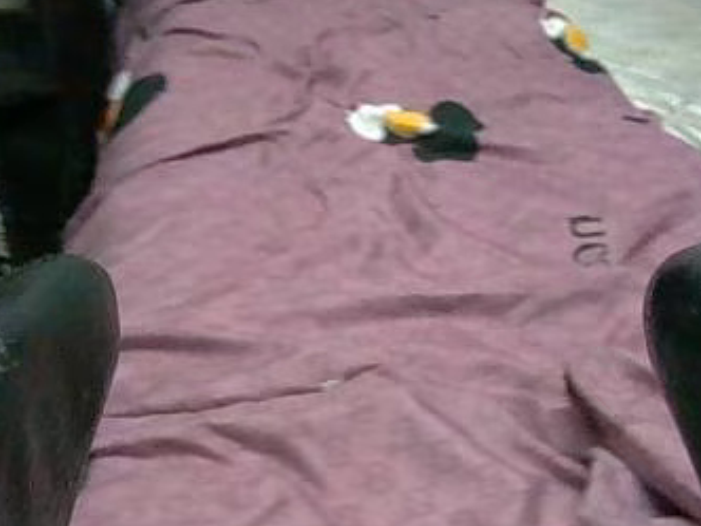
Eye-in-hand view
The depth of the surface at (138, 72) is 862 millimeters.
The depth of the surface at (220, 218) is 610 millimeters.
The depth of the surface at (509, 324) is 509 millimeters.
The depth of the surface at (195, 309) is 512 millimeters.
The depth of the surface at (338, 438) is 417 millimeters.
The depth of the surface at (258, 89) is 792 millimeters.
